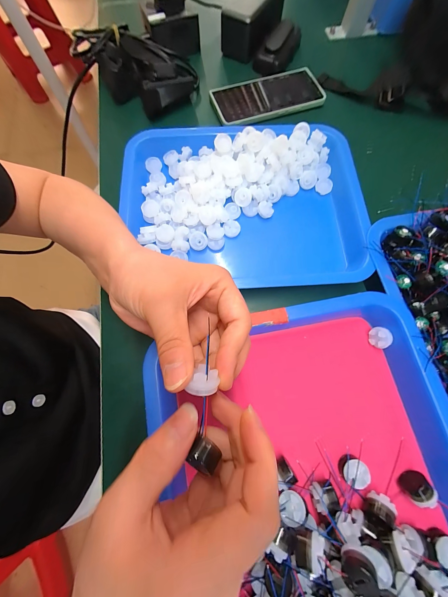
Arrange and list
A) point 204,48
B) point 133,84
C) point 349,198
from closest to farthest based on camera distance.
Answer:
point 349,198 < point 133,84 < point 204,48

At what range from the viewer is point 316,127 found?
28.6cm

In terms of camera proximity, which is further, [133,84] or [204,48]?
[204,48]

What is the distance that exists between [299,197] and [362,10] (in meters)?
0.362

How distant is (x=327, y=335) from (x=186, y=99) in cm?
38.9

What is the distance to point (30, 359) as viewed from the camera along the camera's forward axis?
220 mm

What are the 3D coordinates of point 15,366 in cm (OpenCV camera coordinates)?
(-19.2, 6.2, 20.5)

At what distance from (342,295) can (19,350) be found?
0.317 meters

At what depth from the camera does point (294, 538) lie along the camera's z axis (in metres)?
0.159

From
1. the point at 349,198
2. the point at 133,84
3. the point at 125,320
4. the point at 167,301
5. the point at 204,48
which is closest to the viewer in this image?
the point at 167,301

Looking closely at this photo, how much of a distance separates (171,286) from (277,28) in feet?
1.551

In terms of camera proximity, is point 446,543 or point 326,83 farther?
point 326,83

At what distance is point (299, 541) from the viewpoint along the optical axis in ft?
0.518

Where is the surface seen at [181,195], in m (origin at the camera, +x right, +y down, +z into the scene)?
(-0.051, -0.125, 0.272)

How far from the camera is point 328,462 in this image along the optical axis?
206 mm

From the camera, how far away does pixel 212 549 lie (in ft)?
0.279

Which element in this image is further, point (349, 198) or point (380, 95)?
point (380, 95)

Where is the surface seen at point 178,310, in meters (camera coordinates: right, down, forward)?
(-0.027, 0.007, 0.134)

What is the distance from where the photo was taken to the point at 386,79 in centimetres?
32.5

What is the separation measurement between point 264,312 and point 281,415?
0.103 m

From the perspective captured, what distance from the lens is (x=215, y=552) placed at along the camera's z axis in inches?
3.32

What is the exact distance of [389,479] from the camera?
201 millimetres

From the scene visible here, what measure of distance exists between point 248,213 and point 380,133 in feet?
0.795
